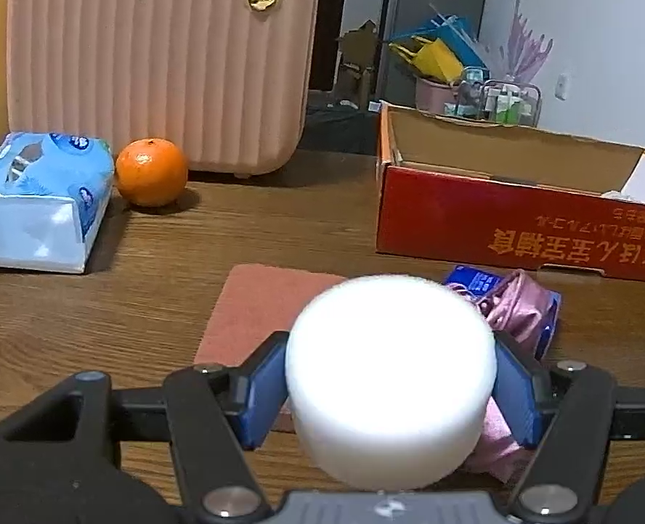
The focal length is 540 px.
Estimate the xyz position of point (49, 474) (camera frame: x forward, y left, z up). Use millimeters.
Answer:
(65, 39, -30)

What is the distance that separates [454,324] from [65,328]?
0.246 metres

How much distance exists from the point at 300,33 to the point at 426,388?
405mm

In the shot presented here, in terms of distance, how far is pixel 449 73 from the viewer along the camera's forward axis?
2422 mm

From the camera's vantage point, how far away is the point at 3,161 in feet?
1.117

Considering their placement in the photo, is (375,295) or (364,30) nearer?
(375,295)

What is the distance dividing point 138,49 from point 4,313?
10.58 inches

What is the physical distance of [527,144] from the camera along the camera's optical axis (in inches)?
22.78

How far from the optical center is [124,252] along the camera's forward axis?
378 millimetres

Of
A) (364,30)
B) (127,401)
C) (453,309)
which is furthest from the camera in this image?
(364,30)

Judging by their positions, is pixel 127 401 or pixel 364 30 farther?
pixel 364 30

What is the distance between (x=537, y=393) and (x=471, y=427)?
0.022m

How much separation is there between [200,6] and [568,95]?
1.676 metres

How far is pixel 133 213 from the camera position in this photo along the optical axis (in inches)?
17.08

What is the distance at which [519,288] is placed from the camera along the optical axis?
0.252 meters

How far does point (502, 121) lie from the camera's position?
190.7 cm

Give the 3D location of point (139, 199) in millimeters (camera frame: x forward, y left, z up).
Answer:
(429, 152, 49)

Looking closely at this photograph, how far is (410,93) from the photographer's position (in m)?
2.889

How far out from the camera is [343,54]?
4.364m

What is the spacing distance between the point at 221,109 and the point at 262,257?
162 millimetres

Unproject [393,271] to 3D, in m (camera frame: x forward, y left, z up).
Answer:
(0.390, -0.051, -0.007)

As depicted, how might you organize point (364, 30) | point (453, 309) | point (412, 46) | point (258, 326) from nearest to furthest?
point (453, 309) < point (258, 326) < point (412, 46) < point (364, 30)
